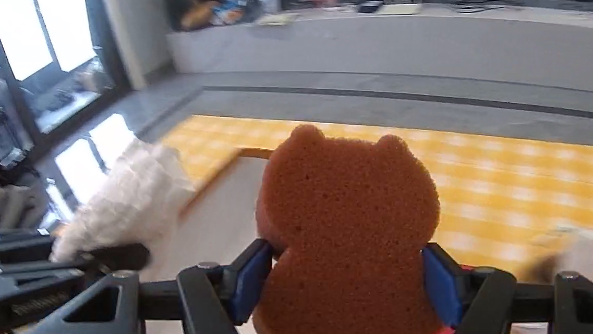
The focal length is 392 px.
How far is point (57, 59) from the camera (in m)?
2.399
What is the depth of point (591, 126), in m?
1.269
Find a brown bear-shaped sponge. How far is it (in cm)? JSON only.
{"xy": [348, 222], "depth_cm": 11.7}
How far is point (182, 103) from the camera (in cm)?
211.6
